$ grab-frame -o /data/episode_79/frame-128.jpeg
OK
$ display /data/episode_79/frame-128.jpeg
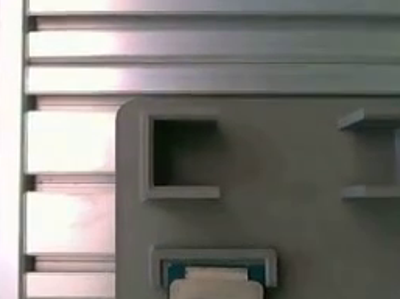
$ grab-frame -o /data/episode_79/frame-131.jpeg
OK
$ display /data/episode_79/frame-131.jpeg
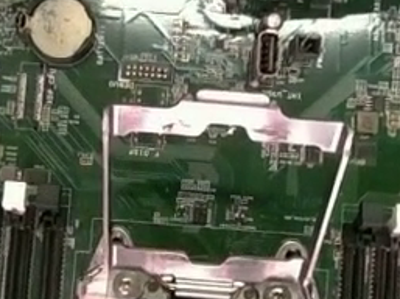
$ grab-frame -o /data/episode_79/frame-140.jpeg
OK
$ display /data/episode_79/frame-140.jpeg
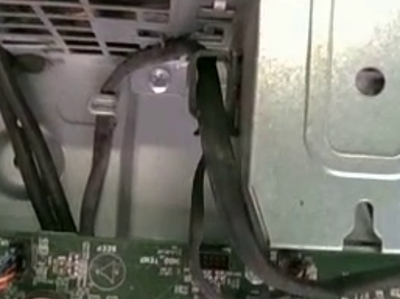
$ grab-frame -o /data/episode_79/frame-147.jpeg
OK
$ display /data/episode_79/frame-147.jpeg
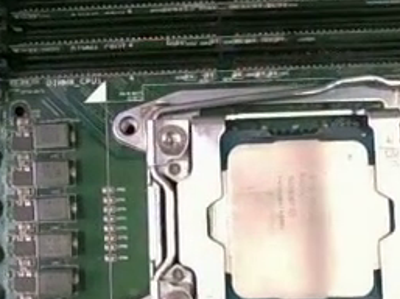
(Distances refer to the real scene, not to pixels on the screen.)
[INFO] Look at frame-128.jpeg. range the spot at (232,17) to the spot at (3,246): 0.161 metres.
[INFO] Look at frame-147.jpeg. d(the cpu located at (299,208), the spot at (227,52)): 0.049 metres.
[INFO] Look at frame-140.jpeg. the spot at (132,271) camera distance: 0.207 metres.
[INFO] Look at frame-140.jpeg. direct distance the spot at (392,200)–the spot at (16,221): 0.142 metres.
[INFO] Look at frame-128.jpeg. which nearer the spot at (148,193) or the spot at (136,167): The spot at (148,193).
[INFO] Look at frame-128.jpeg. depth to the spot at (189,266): 0.283 metres.
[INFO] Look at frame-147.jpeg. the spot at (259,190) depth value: 0.171 metres.
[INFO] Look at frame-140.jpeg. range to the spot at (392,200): 0.131 metres.
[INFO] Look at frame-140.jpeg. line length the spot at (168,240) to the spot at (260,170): 0.087 metres.
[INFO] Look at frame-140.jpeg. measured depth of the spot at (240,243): 0.144 metres.
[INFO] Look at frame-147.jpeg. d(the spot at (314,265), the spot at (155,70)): 0.071 metres.
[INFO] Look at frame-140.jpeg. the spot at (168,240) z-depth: 0.209 metres.
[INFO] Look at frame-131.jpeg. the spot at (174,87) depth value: 0.199 metres.
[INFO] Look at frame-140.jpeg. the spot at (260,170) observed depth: 0.130 metres.
